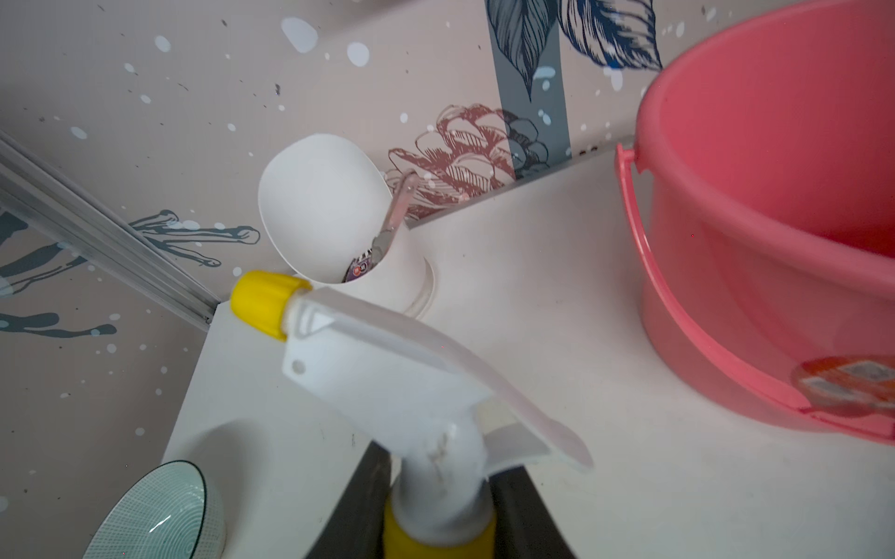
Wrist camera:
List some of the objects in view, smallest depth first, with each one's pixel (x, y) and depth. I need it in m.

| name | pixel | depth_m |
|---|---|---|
| light green bowl | [173, 512] | 0.287 |
| white container | [323, 203] | 0.320 |

